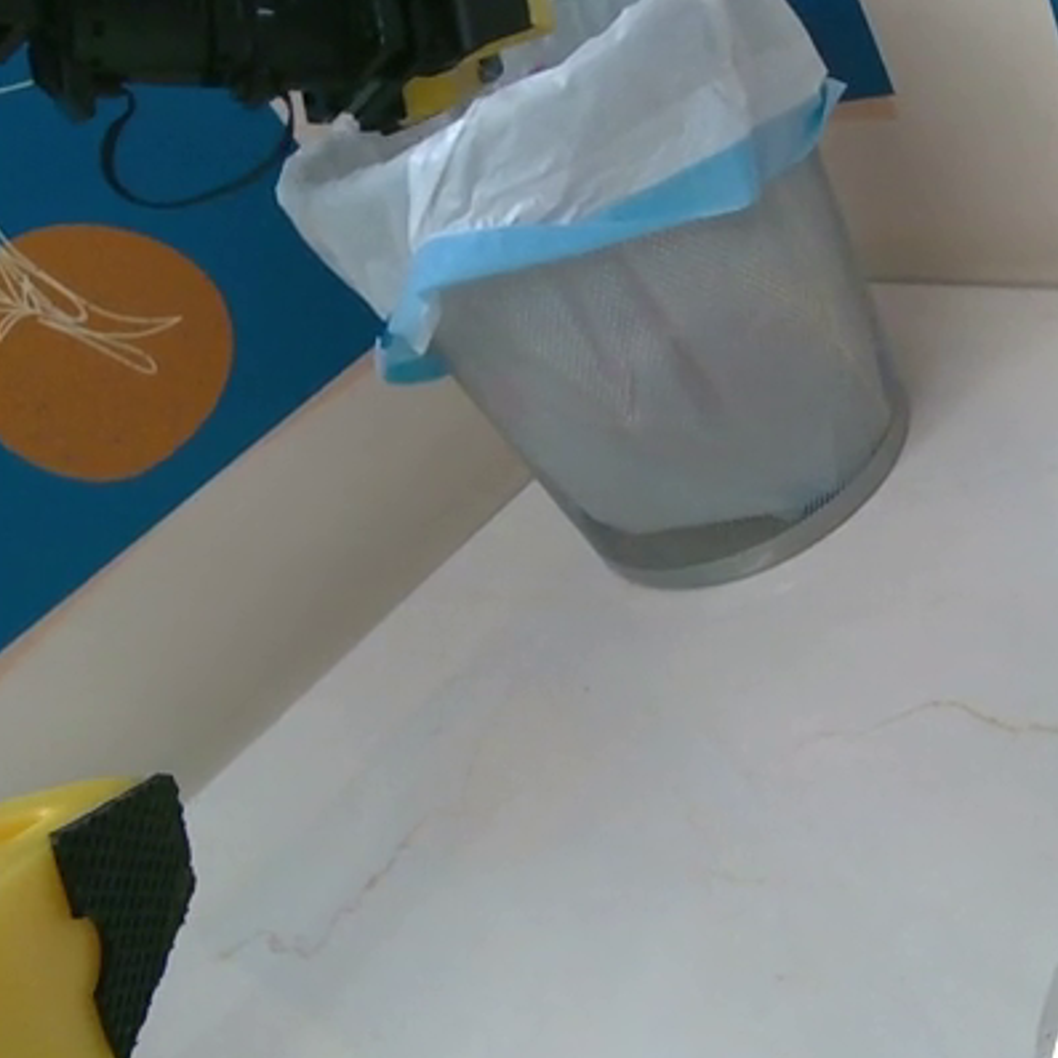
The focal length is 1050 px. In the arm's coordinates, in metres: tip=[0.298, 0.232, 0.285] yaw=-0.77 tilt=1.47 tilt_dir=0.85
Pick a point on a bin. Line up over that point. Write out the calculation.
Bin: at (659, 358)
Going straight down, the gripper lands: below the picture
Gap right in the picture ≈ -0.081 m
Gap up in the picture ≈ 0.373 m
Picture right, in the arm's axes = (cos(yaw), sin(yaw)) = (cos(-0.77), sin(-0.77)) = (0.718, -0.696)
Picture up, in the arm's axes = (-sin(yaw), cos(yaw)) = (0.696, 0.718)
Move = gap right · picture right + gap up · picture up = -0.081 · (0.718, -0.696) + 0.373 · (0.696, 0.718) = (0.201, 0.324) m
Target = tip + move = (0.298, 0.232) + (0.201, 0.324) = (0.499, 0.556) m
Distance to move = √(0.201² + 0.324²) = 0.381 m
Already lined up (within 0.02 m)? 0.381 ≥ 0.02, so no
